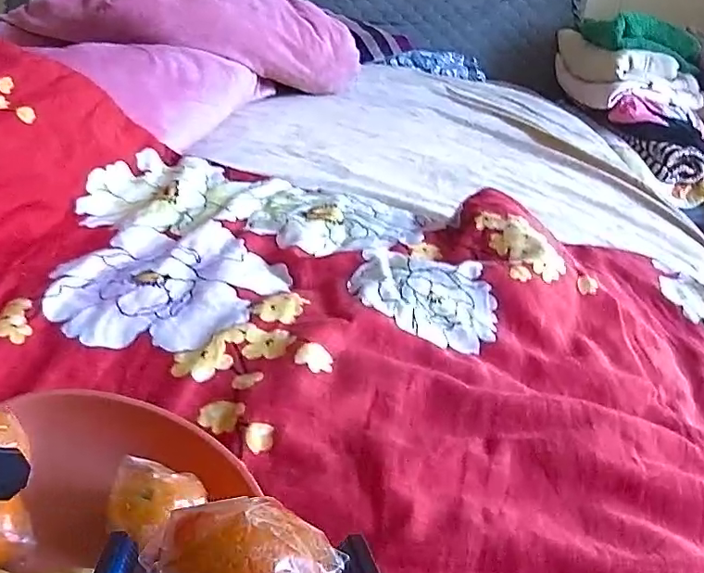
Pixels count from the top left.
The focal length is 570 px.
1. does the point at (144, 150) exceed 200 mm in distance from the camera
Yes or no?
yes
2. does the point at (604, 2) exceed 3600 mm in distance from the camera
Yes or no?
no
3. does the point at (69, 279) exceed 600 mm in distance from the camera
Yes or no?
no
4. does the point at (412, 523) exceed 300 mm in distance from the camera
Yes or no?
no
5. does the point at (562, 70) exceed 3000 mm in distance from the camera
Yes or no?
no
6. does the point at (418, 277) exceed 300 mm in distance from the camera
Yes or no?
yes
